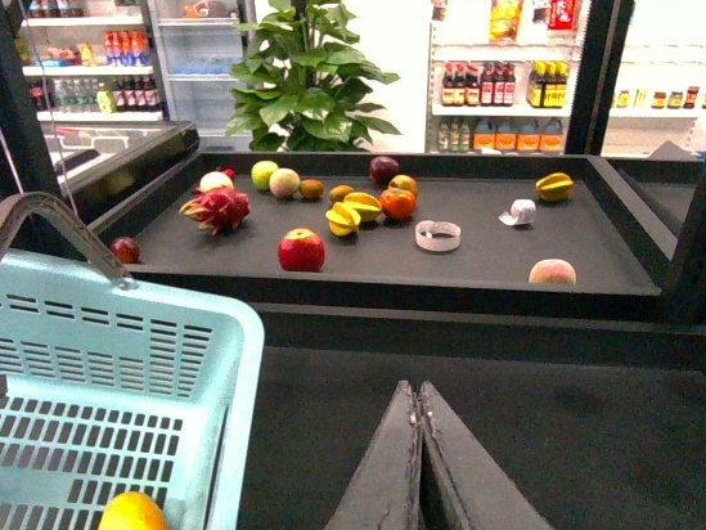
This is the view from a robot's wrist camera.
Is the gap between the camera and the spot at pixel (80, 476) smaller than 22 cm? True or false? false
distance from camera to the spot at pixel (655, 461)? about 59.8 cm
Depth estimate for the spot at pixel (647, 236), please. about 99.5 cm
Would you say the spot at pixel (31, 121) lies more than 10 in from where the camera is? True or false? true
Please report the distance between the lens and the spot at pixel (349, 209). about 114.9 cm
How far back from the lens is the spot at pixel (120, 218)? about 112.1 cm
